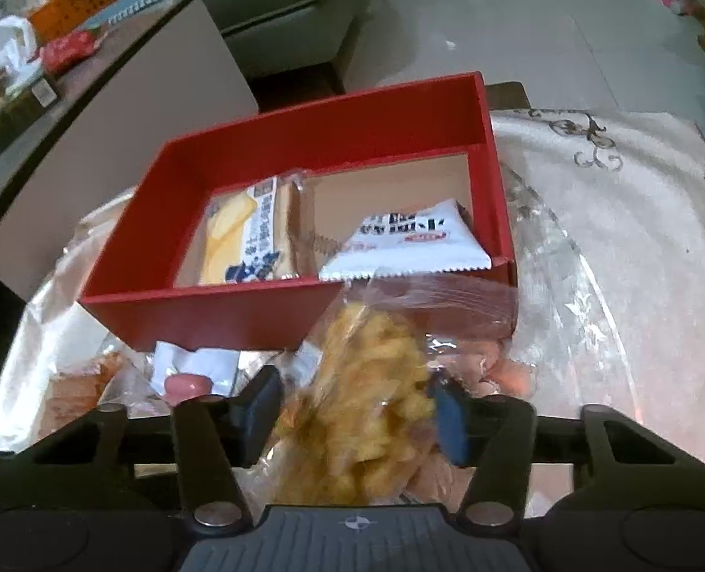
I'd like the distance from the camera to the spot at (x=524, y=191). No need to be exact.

31 cm

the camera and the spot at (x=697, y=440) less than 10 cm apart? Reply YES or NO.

NO

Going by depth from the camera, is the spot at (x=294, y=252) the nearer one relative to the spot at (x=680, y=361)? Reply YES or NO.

NO

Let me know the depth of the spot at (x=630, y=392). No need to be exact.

21 cm

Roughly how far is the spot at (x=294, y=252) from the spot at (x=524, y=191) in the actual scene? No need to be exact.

17 cm

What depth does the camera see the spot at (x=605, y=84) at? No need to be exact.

78 cm

